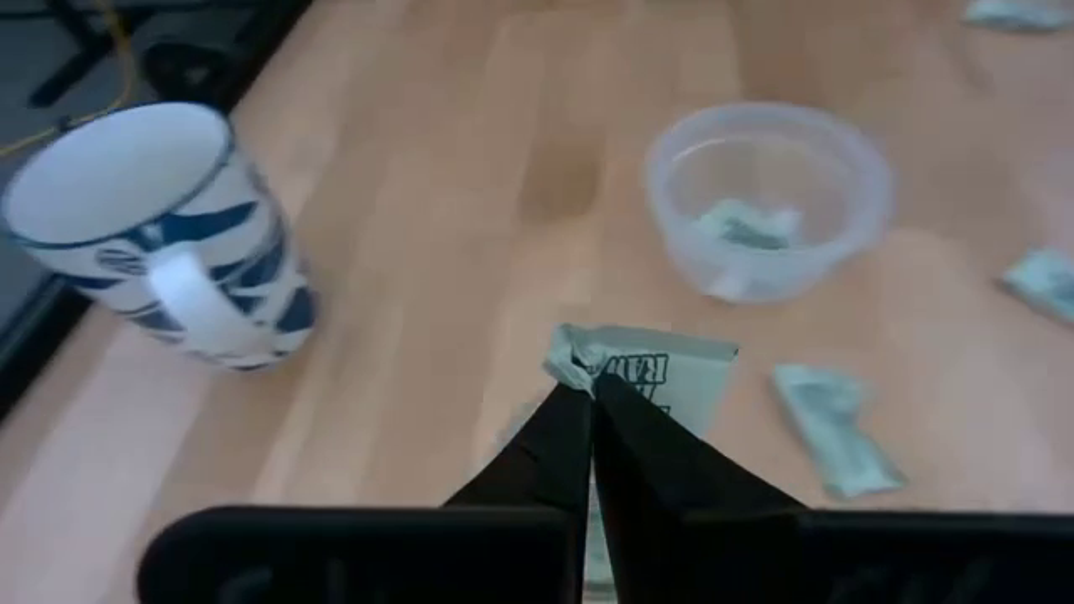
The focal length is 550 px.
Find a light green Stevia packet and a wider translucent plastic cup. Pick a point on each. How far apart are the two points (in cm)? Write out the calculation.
Light green Stevia packet: pixel (823, 395), depth ≈ 23.0 cm
Wider translucent plastic cup: pixel (769, 158), depth ≈ 28.5 cm
Difference across the image ≈ 11.6 cm
Depth difference = 28.5 − 23.0 = 5.5 cm
Straight-line distance = √(difference across the image² + depth difference²) = √(11.6² + 5.5²) = 12.8 cm
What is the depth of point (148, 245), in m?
0.187
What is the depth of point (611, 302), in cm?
27.5
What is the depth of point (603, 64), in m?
0.405
